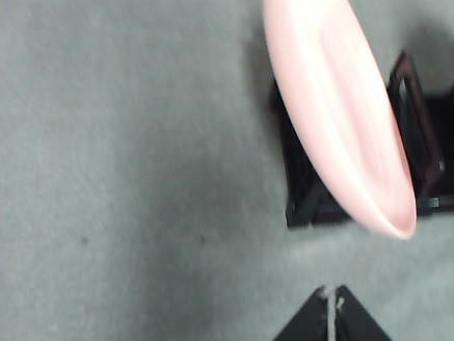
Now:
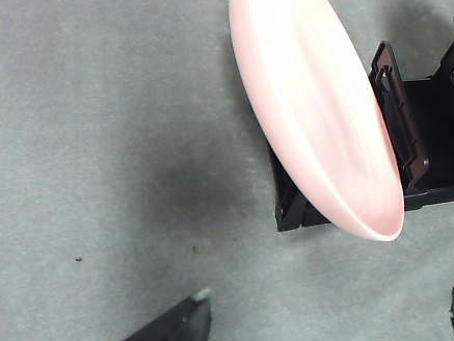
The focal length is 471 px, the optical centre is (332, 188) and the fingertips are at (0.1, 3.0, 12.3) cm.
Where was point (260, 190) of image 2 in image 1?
[271, 188]
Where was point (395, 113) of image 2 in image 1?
[411, 122]
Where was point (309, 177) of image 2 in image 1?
[334, 168]
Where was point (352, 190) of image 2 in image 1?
[371, 187]
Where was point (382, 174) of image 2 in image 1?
[395, 178]
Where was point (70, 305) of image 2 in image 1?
[71, 285]
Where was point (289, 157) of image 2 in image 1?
[316, 148]
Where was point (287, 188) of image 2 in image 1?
[298, 187]
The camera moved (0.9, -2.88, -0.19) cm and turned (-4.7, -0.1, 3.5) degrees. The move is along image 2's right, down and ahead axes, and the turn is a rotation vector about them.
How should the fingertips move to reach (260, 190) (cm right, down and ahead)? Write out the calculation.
In image 1: (271, 188)
Lens distortion: small
Corrected for the turn = (271, 188) rotated by (4.7, 0.1, -3.5) degrees = (271, 153)
Disparity in y = 153 - 190 = -37 px
Pixels from centre = 153 - 188 = -35 px
Depth = (focal length * move down - pixels from centre * move ahead) / disparity = (471 * (-2.88) - (-35) * (-0.19)) / (-37) = (-1356.48 - 6.65) / (-37) = -1363.13 / (-37) = 36.8 cm
Right of the camera = (x - centre x) * depth / focal length = (260 - 332) * 36.8 / 471 = -5.6 cm
Down from the camera = (y - centre y) * depth / focal length = (190 - 188) * 36.8 / 471 = 0.2 cm
From the fingertips = (right, down, depth) - fingertips = (-5.6, 0.2, 36.8) - (0.1, 3.0, 12.3) = (-5.7, -2.8, 24.5) cm
Is that point where the fingertips would close? no
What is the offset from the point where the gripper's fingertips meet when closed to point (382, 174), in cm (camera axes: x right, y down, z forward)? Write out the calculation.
In image 1: (395, 178)
Lens distortion: small
Corrected for the turn = (395, 178) rotated by (4.7, 0.1, -3.5) degrees = (394, 135)
Disparity in y = 135 - 174 = -39 px
Pixels from centre = 135 - 188 = -53 px
Depth = (focal length * move down - pixels from centre * move ahead) / disparity = (471 * (-2.88) - (-53) * (-0.19)) / (-39) = (-1356.48 - 10.07) / (-39) = -1366.55 / (-39) = 35.0 cm
Right of the camera = (x - centre x) * depth / focal length = (382 - 332) * 35.0 / 471 = 3.7 cm
Down from the camera = (y - centre y) * depth / focal length = (174 - 188) * 35.0 / 471 = -1.0 cm
From the fingertips = (right, down, depth) - fingertips = (3.7, -1.0, 35.0) - (0.1, 3.0, 12.3) = (3.6, -4.0, 22.7) cm
Is that point where the fingertips would close? no
